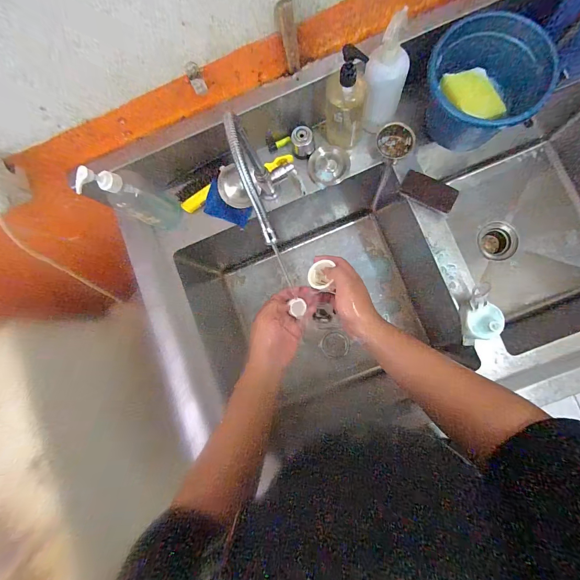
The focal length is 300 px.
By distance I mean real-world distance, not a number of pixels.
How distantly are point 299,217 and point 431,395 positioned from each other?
0.632 meters

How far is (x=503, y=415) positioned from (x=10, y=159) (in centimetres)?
80.8

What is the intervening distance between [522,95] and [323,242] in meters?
0.548

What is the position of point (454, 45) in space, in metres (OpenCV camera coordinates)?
(0.290, -0.430, 0.514)

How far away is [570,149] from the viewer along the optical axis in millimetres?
780

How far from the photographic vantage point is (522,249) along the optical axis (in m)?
0.839

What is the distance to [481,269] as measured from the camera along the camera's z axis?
862 millimetres

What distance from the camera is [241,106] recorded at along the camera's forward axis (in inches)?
22.12

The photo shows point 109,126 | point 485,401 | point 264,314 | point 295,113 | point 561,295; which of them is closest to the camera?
point 485,401

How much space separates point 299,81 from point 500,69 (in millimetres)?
353

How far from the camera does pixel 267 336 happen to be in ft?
1.500

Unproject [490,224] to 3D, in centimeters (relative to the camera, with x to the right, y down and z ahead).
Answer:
(59.1, -19.3, 84.7)

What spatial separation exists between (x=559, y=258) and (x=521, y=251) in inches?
3.75

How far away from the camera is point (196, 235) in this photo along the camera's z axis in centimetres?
68.3

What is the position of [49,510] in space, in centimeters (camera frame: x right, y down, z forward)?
(-50.2, 46.5, 66.0)

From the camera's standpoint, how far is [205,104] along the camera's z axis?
0.534 m

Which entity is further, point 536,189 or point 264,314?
point 536,189

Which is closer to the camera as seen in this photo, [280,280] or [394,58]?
[394,58]

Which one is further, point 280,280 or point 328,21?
point 280,280

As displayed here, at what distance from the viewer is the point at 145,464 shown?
3.146 feet

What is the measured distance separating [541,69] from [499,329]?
0.443 meters

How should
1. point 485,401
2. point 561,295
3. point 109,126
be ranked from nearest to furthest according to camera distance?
point 485,401 → point 109,126 → point 561,295

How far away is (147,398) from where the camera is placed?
38.54 inches
